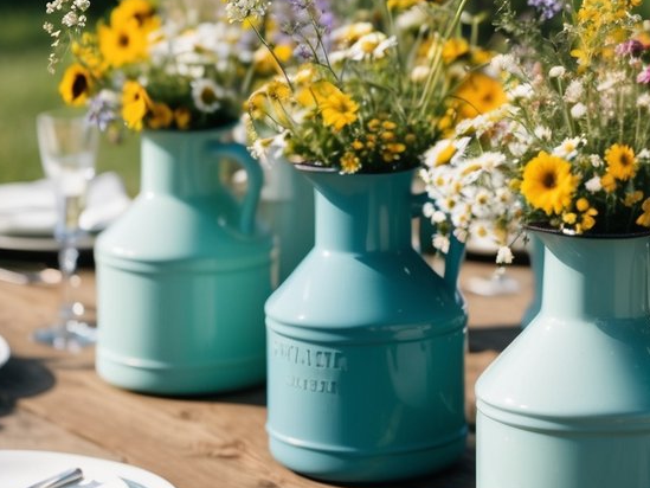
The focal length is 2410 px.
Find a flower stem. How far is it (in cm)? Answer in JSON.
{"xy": [464, 1], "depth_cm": 145.1}
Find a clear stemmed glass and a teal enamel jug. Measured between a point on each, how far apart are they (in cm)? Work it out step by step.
Clear stemmed glass: pixel (71, 188), depth ≈ 185.0 cm
Teal enamel jug: pixel (600, 431), depth ≈ 134.6 cm
Gap in the image plane ≈ 39.6 cm
Depth gap = 185.0 - 134.6 = 50.4 cm
Distance = sqrt(gap in the image plane^2 + depth gap^2) = sqrt(39.6^2 + 50.4^2) = 64.1 cm
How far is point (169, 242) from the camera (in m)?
1.68
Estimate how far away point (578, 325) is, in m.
1.38
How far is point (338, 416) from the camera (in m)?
1.51
